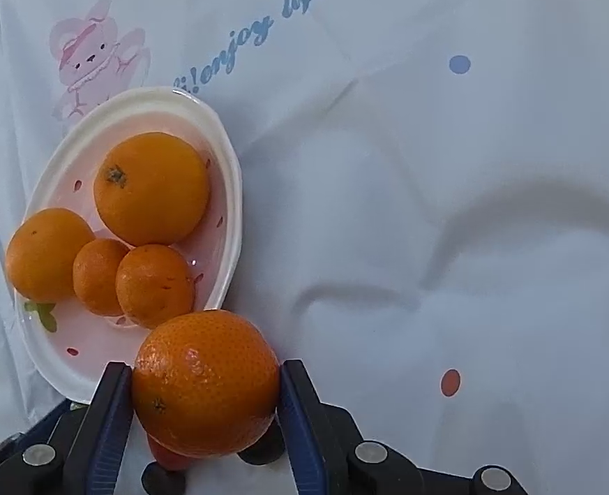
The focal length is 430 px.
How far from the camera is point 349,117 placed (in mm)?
197

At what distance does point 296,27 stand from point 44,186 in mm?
215

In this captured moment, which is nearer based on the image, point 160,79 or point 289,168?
point 289,168

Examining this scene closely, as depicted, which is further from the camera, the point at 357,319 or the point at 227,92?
the point at 227,92

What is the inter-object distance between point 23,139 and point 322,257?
1.005 ft

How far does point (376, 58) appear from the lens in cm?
19.5

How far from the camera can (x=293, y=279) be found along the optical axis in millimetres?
196

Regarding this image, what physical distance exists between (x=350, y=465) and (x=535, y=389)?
103 millimetres

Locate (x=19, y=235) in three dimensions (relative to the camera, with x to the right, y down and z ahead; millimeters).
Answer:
(-180, -9, 230)

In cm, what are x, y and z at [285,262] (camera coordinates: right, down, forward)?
(-0.9, 0.7, 19.9)

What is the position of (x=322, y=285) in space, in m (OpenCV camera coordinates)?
(0.008, 0.017, 0.190)

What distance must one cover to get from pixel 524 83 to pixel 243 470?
8.63 inches

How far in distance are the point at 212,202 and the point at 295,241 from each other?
0.185 feet

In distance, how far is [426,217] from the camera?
0.176m

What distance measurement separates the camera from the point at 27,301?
0.852 ft

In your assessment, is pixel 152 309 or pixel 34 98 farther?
pixel 34 98

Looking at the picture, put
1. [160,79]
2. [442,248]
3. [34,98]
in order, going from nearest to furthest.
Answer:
[442,248] → [160,79] → [34,98]

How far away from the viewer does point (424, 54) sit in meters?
0.184

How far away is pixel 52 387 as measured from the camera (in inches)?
9.57

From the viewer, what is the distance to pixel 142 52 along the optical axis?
278 mm

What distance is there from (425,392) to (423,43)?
15.4cm

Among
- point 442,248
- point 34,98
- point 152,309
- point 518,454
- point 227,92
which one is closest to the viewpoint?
point 518,454

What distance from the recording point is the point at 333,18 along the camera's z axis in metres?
0.210
